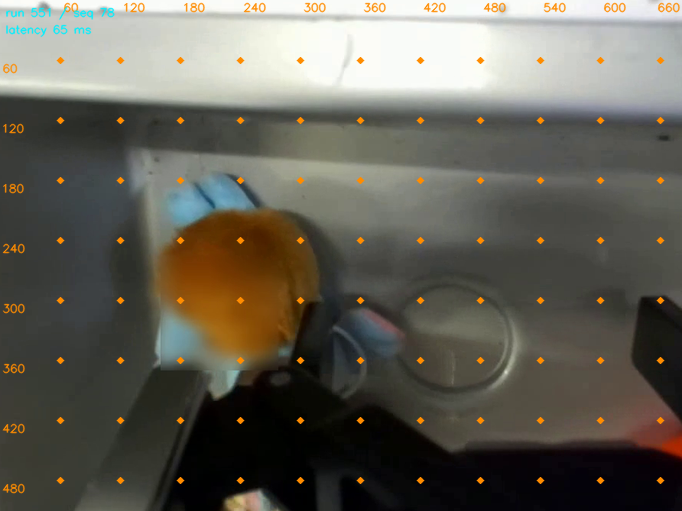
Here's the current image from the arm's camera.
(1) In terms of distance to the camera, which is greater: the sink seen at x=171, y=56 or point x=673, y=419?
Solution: Point x=673, y=419
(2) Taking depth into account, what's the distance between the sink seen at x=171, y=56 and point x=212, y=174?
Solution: Roughly 0.086 meters
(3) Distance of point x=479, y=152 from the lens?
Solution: Roughly 0.168 meters
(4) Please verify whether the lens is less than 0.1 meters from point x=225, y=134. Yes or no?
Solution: No
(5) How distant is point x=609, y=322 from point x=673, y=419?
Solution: Roughly 0.039 meters
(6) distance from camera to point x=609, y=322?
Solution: Roughly 0.171 meters
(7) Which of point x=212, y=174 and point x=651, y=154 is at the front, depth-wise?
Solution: Point x=651, y=154
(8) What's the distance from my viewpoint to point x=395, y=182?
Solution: Roughly 0.177 meters
